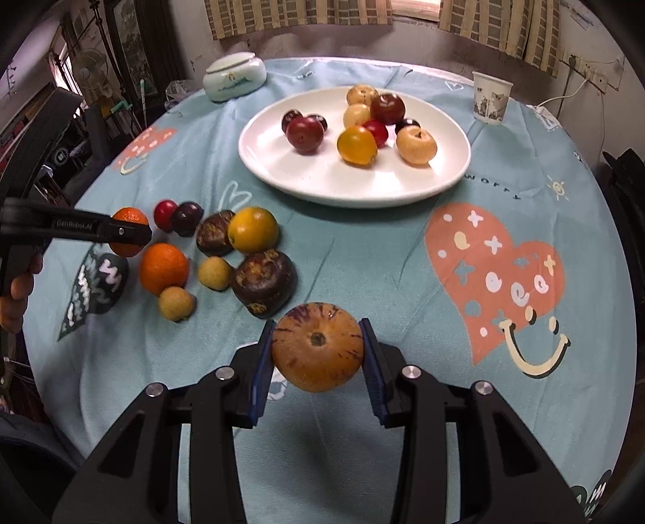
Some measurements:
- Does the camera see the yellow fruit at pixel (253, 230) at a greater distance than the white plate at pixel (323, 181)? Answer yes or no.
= no
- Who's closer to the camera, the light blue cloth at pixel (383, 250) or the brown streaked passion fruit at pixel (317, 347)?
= brown streaked passion fruit
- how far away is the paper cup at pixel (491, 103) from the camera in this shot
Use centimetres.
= 25.2
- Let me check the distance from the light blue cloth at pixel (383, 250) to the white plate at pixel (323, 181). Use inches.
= 3.5
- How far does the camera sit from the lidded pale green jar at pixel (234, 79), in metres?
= 0.356
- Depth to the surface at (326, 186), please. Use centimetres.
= 22.0
